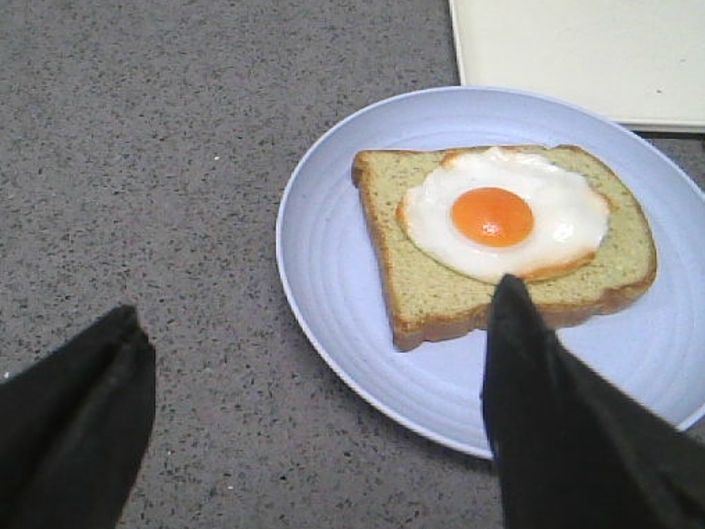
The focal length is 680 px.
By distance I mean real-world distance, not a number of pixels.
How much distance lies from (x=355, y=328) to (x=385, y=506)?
0.080 meters

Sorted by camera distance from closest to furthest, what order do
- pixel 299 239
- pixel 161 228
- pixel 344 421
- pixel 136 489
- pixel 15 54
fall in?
pixel 136 489 < pixel 344 421 < pixel 299 239 < pixel 161 228 < pixel 15 54

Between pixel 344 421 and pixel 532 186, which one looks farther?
pixel 532 186

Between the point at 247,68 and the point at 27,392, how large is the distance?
40.2 centimetres

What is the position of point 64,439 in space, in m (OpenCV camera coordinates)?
(-0.034, 0.021, 0.082)

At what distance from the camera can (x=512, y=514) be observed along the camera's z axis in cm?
10.8

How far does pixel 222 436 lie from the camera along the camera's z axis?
0.303 m

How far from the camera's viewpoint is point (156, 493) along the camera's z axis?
0.287 metres

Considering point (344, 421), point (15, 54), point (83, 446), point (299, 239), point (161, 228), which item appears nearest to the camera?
point (83, 446)

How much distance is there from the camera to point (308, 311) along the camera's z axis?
31.5 cm

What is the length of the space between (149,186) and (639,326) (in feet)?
0.887

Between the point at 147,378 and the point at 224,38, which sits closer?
the point at 147,378

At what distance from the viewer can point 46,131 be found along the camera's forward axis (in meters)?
0.408

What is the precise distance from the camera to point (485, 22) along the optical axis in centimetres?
49.3

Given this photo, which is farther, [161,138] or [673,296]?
[161,138]

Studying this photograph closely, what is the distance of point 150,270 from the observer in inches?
13.85

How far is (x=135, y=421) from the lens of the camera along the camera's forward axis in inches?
4.04

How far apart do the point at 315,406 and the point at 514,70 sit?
0.910 feet

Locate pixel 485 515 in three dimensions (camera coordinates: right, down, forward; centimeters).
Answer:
(5.4, 10.2, 29.1)

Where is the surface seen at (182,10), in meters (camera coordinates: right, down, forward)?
(-0.126, -0.188, 0.489)

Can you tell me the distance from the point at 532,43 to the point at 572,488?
1.455ft

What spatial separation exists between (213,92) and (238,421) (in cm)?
22.7

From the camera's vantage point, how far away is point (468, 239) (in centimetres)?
33.0
